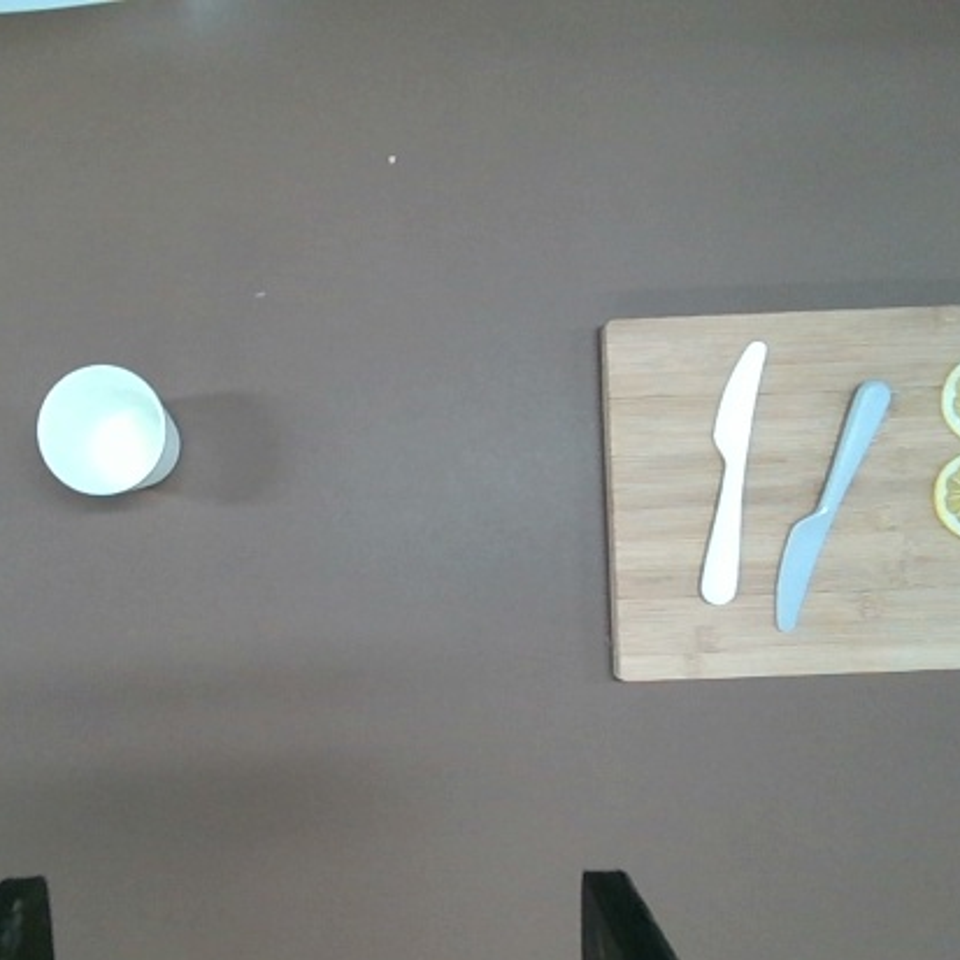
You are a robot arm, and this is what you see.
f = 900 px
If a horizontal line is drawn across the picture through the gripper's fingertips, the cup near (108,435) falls above it.
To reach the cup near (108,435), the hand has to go left.
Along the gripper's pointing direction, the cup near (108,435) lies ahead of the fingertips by 16.2 inches.
